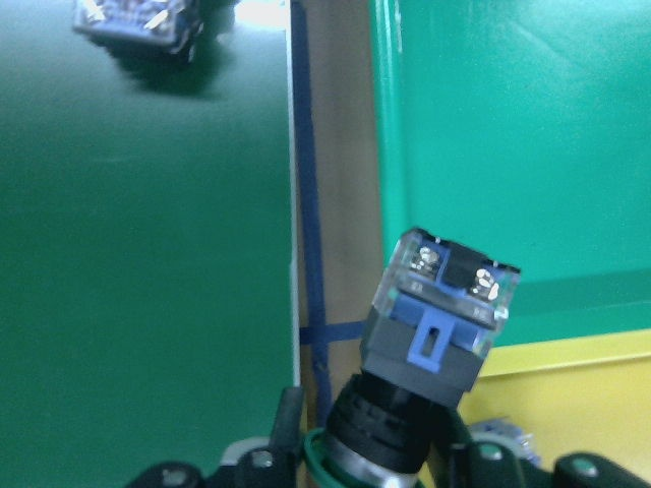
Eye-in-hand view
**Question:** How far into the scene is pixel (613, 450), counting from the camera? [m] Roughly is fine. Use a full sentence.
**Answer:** Judging by eye, pixel (613, 450) is 0.29 m from the camera.

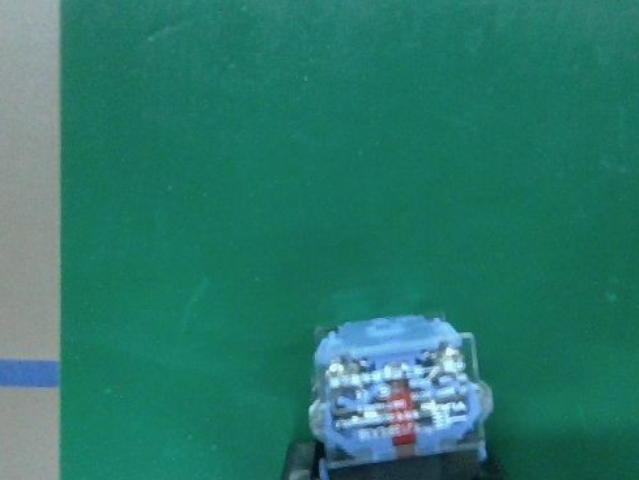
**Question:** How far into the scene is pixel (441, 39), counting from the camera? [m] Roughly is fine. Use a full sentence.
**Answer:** Judging by eye, pixel (441, 39) is 0.14 m from the camera.

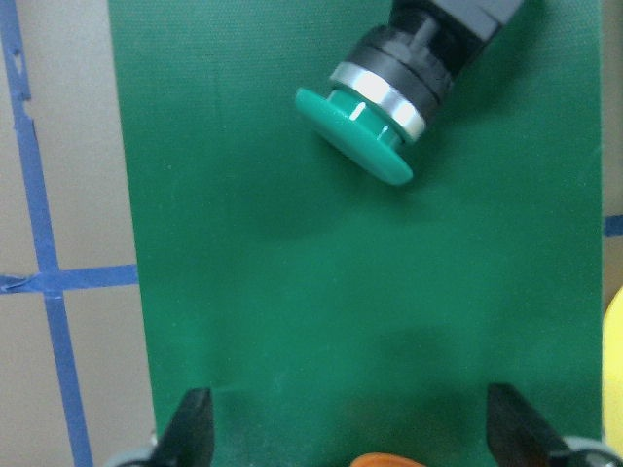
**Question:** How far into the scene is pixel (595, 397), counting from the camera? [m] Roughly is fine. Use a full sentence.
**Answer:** Judging by eye, pixel (595, 397) is 0.15 m from the camera.

